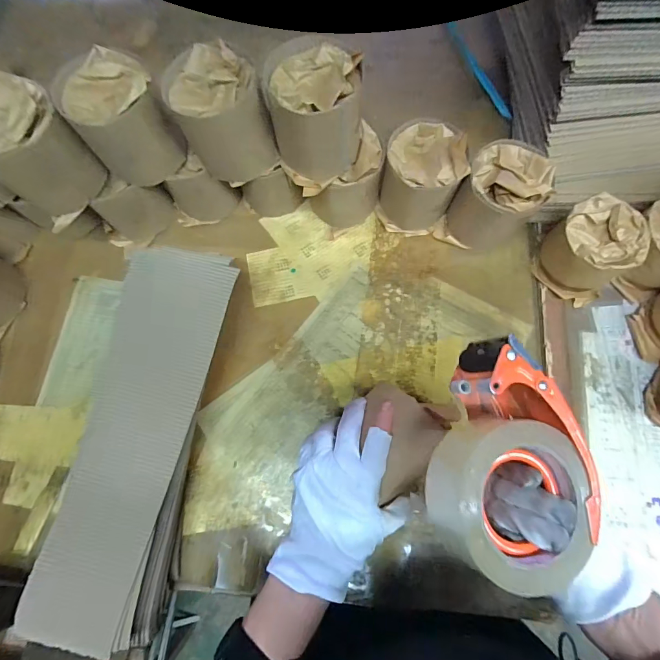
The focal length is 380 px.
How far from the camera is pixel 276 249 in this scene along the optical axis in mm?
539

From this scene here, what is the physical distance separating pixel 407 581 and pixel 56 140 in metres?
0.602

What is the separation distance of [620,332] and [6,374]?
2.653ft

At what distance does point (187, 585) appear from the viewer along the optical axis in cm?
44.4

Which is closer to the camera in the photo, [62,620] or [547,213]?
[62,620]

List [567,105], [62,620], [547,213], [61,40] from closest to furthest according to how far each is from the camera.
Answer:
[62,620] → [567,105] → [547,213] → [61,40]

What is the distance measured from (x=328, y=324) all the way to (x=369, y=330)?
5.4 centimetres

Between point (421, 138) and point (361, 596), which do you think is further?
point (421, 138)

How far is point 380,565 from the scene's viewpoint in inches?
17.48

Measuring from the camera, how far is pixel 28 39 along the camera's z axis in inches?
23.69

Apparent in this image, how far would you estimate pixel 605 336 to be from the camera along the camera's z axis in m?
0.497

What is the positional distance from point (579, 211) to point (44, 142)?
1.906 feet

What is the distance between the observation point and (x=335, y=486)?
1.121ft

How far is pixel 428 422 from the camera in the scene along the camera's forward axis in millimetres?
371

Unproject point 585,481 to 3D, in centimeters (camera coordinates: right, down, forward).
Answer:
(18.4, 10.9, 27.7)

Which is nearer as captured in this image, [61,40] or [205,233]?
[205,233]

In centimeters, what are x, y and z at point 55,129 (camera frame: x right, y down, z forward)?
(-27.6, -20.2, 38.6)

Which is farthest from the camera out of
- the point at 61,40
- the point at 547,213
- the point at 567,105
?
the point at 61,40

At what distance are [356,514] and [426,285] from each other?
0.303 meters

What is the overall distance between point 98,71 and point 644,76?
0.576 metres

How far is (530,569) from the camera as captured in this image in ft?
0.843

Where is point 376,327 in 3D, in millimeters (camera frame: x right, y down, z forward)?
(60, -4, 500)

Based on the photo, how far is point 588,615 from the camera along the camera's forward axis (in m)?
0.277
